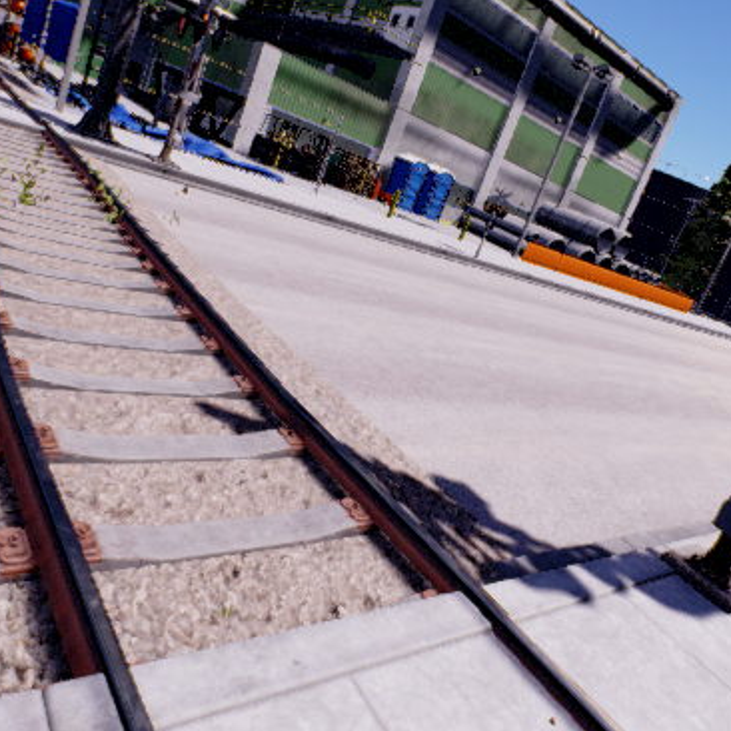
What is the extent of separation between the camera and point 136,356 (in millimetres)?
6255

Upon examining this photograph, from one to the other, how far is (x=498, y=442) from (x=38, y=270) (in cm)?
544

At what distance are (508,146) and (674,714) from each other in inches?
1590

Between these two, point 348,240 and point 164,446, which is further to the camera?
point 348,240

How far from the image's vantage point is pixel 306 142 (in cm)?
3327

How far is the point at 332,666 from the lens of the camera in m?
3.23

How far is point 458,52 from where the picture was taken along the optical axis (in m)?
35.0

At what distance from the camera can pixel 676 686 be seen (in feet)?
12.8

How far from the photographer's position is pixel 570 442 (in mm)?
8478

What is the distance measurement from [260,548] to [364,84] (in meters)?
37.8

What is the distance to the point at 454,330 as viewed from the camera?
12.4 metres

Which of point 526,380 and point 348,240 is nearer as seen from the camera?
point 526,380

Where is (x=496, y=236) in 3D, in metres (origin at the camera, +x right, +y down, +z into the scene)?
(8.04, -7.82, 37.40)

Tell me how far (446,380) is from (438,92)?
3090cm

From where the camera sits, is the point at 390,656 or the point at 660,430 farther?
the point at 660,430

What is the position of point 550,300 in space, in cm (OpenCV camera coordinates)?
(687, -242, 2265)

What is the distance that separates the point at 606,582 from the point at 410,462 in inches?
85.2

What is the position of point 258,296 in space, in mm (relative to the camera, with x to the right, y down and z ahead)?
(-1521, -1060, 9856)

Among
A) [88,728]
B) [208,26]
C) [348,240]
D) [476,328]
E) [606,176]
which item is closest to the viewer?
[88,728]

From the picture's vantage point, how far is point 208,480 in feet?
15.5

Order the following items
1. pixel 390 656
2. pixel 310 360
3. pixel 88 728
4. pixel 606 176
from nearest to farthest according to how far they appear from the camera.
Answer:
pixel 88 728 < pixel 390 656 < pixel 310 360 < pixel 606 176

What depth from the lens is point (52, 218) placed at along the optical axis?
9.51 metres

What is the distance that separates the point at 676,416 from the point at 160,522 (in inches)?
434
